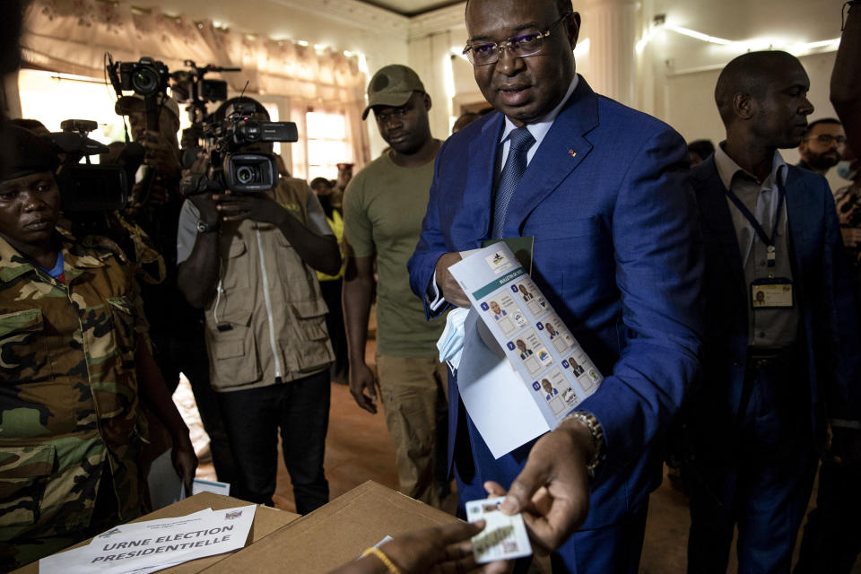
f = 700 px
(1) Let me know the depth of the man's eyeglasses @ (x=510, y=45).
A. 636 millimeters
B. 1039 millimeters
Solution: B
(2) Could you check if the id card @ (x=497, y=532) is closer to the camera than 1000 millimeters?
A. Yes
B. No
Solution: A
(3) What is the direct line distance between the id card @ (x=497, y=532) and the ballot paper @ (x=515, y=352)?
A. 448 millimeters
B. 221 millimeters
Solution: B
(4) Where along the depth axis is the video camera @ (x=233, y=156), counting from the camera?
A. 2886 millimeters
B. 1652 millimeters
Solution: B
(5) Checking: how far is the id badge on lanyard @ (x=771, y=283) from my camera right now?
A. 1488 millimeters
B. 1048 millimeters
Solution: A
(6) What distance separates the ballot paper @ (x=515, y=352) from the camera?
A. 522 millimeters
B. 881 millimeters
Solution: B
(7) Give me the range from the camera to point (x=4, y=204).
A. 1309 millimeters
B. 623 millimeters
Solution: A
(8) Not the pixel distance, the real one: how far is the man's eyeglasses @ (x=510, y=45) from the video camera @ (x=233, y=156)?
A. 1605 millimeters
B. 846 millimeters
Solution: B
